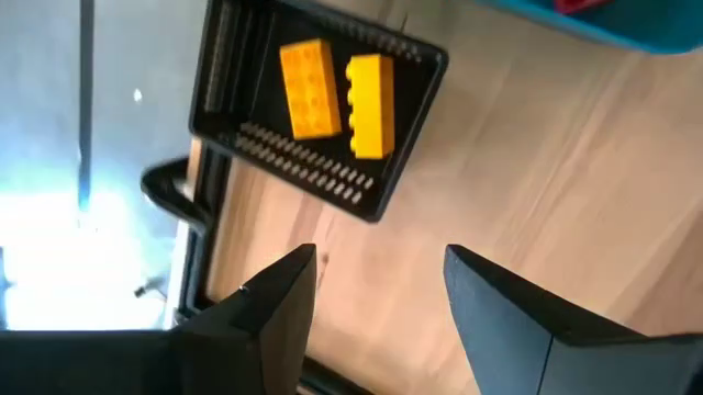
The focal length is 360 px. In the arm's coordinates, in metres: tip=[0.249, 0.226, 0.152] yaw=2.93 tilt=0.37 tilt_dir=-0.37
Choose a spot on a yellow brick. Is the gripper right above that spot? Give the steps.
Yellow brick: pixel (305, 56)
Where the gripper would land: (451, 165)
Gap right in the picture ≈ -0.098 m
Gap up in the picture ≈ 0.075 m
Picture right, in the arm's axes = (cos(yaw), sin(yaw)) = (cos(2.93), sin(2.93)) = (-0.978, 0.210)
Picture up, in the arm's axes = (-sin(yaw), cos(yaw)) = (-0.210, -0.978)
Move = gap right * picture right + gap up * picture up = -0.098 * (-0.978, 0.210) + 0.075 * (-0.210, -0.978) = (0.080, -0.094) m
Target = tip + move = (0.249, 0.226) + (0.080, -0.094) = (0.329, 0.132) m
Length of the move = sqrt(0.080^2 + (-0.094)^2) = 0.123 m
Lined up (within 0.02 m)? 0.123 >= 0.02, so no
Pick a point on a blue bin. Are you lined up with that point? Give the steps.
Blue bin: pixel (655, 26)
Where the gripper would land: (451, 165)
Gap right in the picture ≈ 0.104 m
Gap up in the picture ≈ 0.085 m
Picture right, in the arm's axes = (cos(yaw), sin(yaw)) = (cos(2.93), sin(2.93)) = (-0.978, 0.210)
Picture up, in the arm's axes = (-sin(yaw), cos(yaw)) = (-0.210, -0.978)
Move = gap right * picture right + gap up * picture up = 0.104 * (-0.978, 0.210) + 0.085 * (-0.210, -0.978) = (-0.120, -0.061) m
Target = tip + move = (0.249, 0.226) + (-0.120, -0.061) = (0.129, 0.165) m
Length of the move = sqrt((-0.120)^2 + (-0.061)^2) = 0.135 m
Lined up (within 0.02 m)? 0.135 >= 0.02, so no
